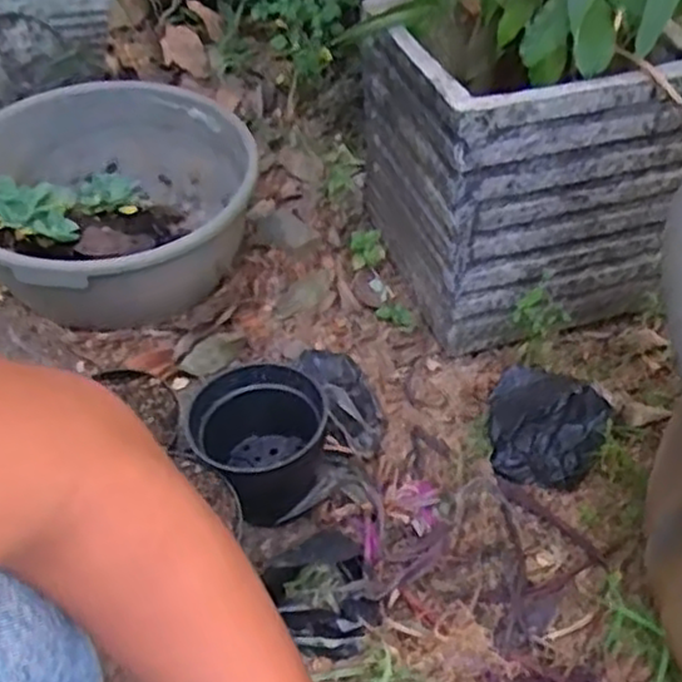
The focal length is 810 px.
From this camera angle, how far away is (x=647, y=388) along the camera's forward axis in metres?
1.002

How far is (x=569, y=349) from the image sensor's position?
3.458 ft

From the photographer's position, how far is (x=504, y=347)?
1039 mm

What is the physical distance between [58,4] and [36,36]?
66 millimetres

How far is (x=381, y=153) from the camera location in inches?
43.06

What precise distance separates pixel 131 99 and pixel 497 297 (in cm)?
61.4

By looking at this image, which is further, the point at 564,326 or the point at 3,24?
the point at 3,24

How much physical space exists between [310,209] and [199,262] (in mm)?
327

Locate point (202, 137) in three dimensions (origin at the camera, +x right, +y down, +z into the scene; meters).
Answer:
(-0.201, -0.295, 1.210)

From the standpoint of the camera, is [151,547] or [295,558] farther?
[295,558]

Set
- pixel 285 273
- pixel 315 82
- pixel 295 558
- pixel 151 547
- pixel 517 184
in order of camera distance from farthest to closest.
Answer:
pixel 315 82
pixel 285 273
pixel 517 184
pixel 295 558
pixel 151 547

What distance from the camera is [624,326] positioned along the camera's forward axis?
106.6 centimetres

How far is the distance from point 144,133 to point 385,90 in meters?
0.394

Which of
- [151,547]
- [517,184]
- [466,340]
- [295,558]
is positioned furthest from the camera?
[466,340]

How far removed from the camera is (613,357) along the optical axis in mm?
1040

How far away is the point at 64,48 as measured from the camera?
1304mm

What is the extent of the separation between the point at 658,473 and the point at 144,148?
88.4 centimetres

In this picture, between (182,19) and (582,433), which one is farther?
(182,19)

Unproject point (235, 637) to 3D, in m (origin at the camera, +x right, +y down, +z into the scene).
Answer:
(-0.047, 0.131, 0.353)

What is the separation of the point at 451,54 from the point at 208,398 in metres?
0.524

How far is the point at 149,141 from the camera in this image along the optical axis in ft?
4.039

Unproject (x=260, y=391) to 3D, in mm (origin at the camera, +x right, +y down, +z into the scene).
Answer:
(-85, 54, 860)

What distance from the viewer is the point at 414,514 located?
0.844 metres
